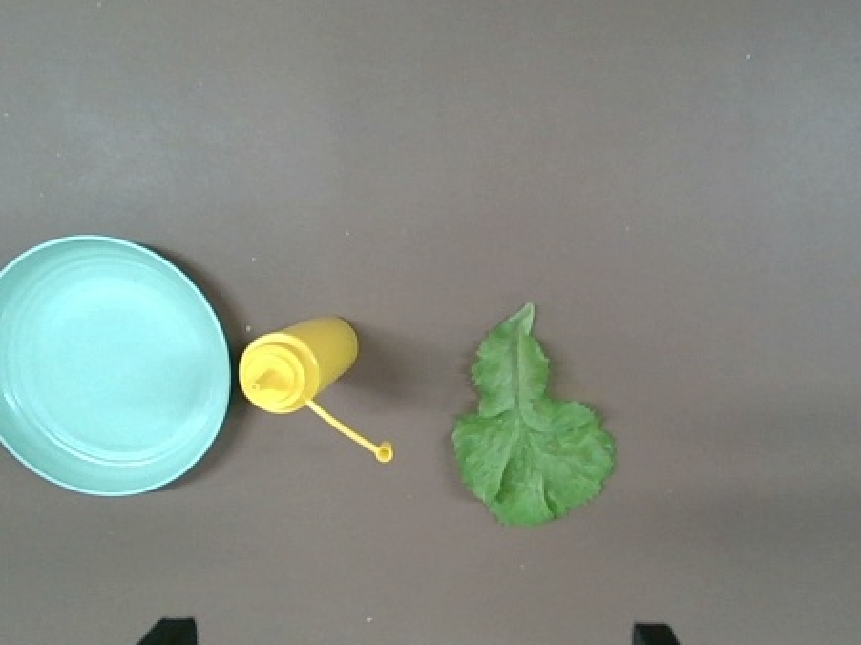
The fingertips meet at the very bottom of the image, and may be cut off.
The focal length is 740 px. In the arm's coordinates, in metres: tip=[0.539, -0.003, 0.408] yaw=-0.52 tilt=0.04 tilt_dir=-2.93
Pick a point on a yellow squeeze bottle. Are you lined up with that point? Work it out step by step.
Yellow squeeze bottle: pixel (298, 359)
Where the gripper would land: (468, 373)
Offset right in the picture: about -0.092 m
Offset up in the picture: about 0.030 m
Picture right, in the arm's axes = (cos(yaw), sin(yaw)) = (cos(-0.52), sin(-0.52)) = (0.868, -0.497)
Picture up, in the arm's axes = (-sin(yaw), cos(yaw)) = (0.497, 0.868)
Move = offset right * picture right + offset up * picture up = -0.092 * (0.868, -0.497) + 0.030 * (0.497, 0.868) = (-0.065, 0.072) m
Goal = tip + move = (0.539, -0.003) + (-0.065, 0.072) = (0.474, 0.069) m
Distance to move = sqrt((-0.065)^2 + 0.072^2) = 0.097 m
Lined up (within 0.02 m)? 0.097 >= 0.02, so no
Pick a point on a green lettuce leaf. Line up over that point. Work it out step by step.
Green lettuce leaf: pixel (535, 453)
Where the gripper would land: (468, 373)
Offset right in the picture: about 0.051 m
Offset up in the picture: about -0.061 m
Picture right, in the arm's axes = (cos(yaw), sin(yaw)) = (cos(-0.52), sin(-0.52)) = (0.868, -0.497)
Picture up, in the arm's axes = (-sin(yaw), cos(yaw)) = (0.497, 0.868)
Move = offset right * picture right + offset up * picture up = 0.051 * (0.868, -0.497) + (-0.061) * (0.497, 0.868) = (0.014, -0.078) m
Goal = tip + move = (0.539, -0.003) + (0.014, -0.078) = (0.553, -0.081) m
Distance to move = sqrt(0.014^2 + (-0.078)^2) = 0.079 m
Already lined up (within 0.02 m)? 0.079 >= 0.02, so no
